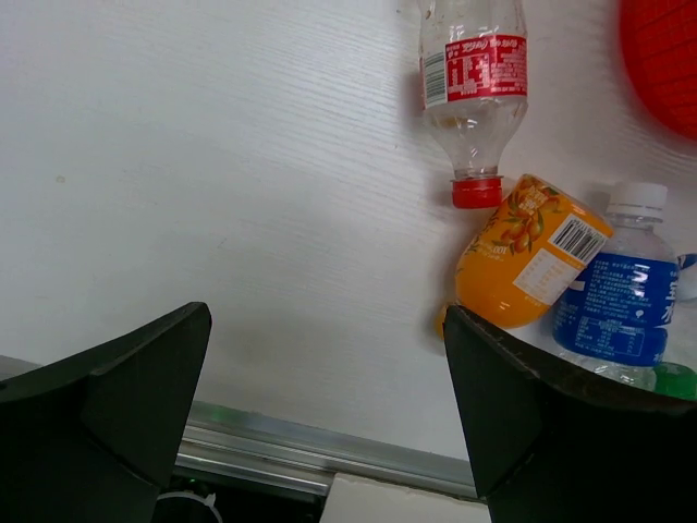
Give me the depth of the orange bottle at (x=528, y=256). (in centimetres) Just the number.
24.2
Give me the depth of the red-cap bottle at (x=474, y=76). (in centimetres) Just the number.
22.9
Give me the depth of the surface at (x=554, y=280). (in centimetres) Just the number.
24.5
Give me the depth of the surface at (x=487, y=224). (in centimetres) Just the number.
26.5
